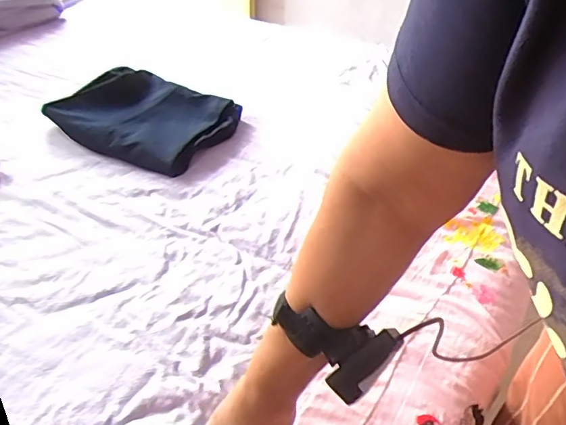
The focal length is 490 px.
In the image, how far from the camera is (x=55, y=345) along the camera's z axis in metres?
0.654

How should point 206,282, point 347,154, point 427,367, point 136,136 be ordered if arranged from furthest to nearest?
point 136,136, point 206,282, point 427,367, point 347,154

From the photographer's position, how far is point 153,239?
812mm

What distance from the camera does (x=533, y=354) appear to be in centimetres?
58.1

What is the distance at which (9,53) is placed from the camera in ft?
4.774

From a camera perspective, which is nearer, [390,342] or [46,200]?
[390,342]

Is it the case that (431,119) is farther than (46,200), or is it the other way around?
(46,200)

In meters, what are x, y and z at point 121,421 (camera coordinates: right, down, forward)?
(-0.191, 0.248, 0.575)

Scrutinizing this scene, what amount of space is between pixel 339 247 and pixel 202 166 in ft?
2.135

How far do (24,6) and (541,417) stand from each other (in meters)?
1.832

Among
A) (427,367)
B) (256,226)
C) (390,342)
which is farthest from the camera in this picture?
(256,226)

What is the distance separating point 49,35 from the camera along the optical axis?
1.633 meters

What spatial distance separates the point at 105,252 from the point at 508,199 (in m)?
0.691

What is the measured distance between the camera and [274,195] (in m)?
0.902

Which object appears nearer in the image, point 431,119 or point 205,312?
point 431,119

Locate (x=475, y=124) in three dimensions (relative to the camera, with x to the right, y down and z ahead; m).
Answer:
(0.101, -0.046, 0.255)

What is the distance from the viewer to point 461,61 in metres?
0.233

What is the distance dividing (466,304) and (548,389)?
206 millimetres

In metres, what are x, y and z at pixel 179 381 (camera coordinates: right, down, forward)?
(-0.131, 0.213, 0.614)

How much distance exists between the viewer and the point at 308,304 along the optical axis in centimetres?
38.8

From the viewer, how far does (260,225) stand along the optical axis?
833 millimetres

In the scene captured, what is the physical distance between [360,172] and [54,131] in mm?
950

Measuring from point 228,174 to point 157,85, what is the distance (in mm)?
347
